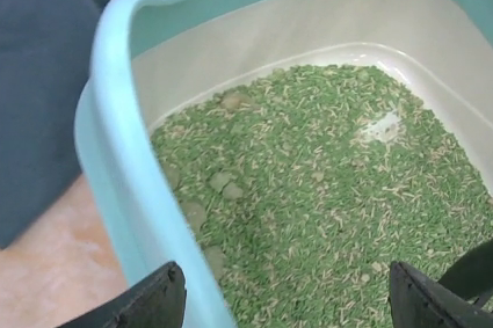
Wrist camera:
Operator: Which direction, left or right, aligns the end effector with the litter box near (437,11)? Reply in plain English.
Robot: Confirmed: right.
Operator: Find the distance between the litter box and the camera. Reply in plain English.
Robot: About 14.9 inches.
